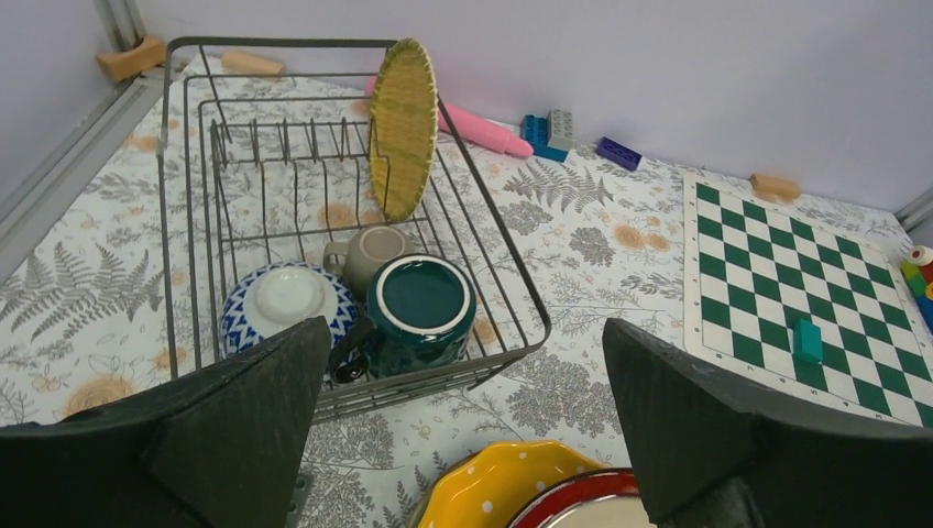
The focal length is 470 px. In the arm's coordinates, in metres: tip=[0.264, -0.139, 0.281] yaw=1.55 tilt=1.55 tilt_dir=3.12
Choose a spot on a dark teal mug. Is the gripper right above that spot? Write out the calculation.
Dark teal mug: at (409, 334)
Where the gripper would land: (383, 510)
Error right in the picture ≈ -0.002 m
Error up in the picture ≈ 0.090 m
Picture right, in the arm's axes = (cos(yaw), sin(yaw)) = (cos(1.55), sin(1.55)) = (0.021, 1.000)
Picture up, in the arm's axes = (-sin(yaw), cos(yaw)) = (-1.000, 0.021)
Move = error right × picture right + error up × picture up = -0.002 × (0.021, 1.000) + 0.090 × (-1.000, 0.021) = (-0.090, 0.000) m
New position = tip + move = (0.264, -0.139) + (-0.090, 0.000) = (0.174, -0.139) m
Distance to move = √((-0.090)² + 0.000²) = 0.090 m
Lined up (within 0.02 m)? 0.090 ≥ 0.02, so no
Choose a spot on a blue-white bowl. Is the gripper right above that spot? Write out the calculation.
Blue-white bowl: at (289, 292)
Where the gripper would land: (383, 510)
Error right in the picture ≈ -0.093 m
Error up in the picture ≈ 0.131 m
Picture right, in the arm's axes = (cos(yaw), sin(yaw)) = (cos(1.55), sin(1.55)) = (0.021, 1.000)
Picture up, in the arm's axes = (-sin(yaw), cos(yaw)) = (-1.000, 0.021)
Move = error right × picture right + error up × picture up = -0.093 × (0.021, 1.000) + 0.131 × (-1.000, 0.021) = (-0.133, -0.090) m
New position = tip + move = (0.264, -0.139) + (-0.133, -0.090) = (0.131, -0.229) m
Distance to move = √((-0.133)² + (-0.090)²) = 0.161 m
Lined up (within 0.02 m)? 0.161 ≥ 0.02, so no
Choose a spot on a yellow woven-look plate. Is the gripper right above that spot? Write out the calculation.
Yellow woven-look plate: at (403, 105)
Where the gripper would land: (383, 510)
Error right in the picture ≈ -0.031 m (measured parallel to the ground, though from here the point appears right of the landing spot)
Error up in the picture ≈ 0.361 m
Picture right, in the arm's axes = (cos(yaw), sin(yaw)) = (cos(1.55), sin(1.55)) = (0.021, 1.000)
Picture up, in the arm's axes = (-sin(yaw), cos(yaw)) = (-1.000, 0.021)
Move = error right × picture right + error up × picture up = -0.031 × (0.021, 1.000) + 0.361 × (-1.000, 0.021) = (-0.362, -0.023) m
New position = tip + move = (0.264, -0.139) + (-0.362, -0.023) = (-0.098, -0.162) m
Distance to move = √((-0.362)² + (-0.023)²) = 0.363 m
Lined up (within 0.02 m)? 0.363 ≥ 0.02, so no
